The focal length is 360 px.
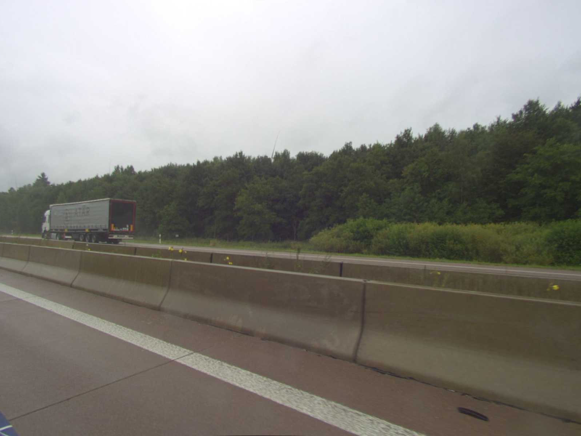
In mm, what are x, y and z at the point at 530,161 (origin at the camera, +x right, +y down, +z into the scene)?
(23497, -5418, 37602)

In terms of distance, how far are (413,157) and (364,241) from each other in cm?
3127

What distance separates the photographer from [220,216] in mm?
61980

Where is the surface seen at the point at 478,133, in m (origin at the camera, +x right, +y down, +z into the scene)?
(29.54, -13.00, 59.76)

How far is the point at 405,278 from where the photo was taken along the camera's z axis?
5929 mm

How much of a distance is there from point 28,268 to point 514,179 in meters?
38.9

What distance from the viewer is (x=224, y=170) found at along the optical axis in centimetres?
7285

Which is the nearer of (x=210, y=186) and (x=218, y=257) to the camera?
(x=218, y=257)

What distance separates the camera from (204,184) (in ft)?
235

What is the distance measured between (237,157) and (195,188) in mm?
10336

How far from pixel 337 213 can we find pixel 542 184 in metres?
25.9

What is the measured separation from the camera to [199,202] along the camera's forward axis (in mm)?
68056

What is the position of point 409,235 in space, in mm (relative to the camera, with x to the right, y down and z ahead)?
(8192, 1201, 25903)

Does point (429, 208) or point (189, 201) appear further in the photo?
point (189, 201)

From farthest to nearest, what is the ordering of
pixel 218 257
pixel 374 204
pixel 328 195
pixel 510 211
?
pixel 328 195
pixel 374 204
pixel 510 211
pixel 218 257

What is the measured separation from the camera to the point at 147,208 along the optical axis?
31.8 m

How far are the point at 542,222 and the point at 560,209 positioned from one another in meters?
1.80

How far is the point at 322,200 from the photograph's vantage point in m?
56.0

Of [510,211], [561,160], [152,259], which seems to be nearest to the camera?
[152,259]

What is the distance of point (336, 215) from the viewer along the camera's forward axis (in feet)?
181

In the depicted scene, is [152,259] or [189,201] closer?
[152,259]

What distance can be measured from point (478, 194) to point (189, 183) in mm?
51986

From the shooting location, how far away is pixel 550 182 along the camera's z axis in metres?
35.0
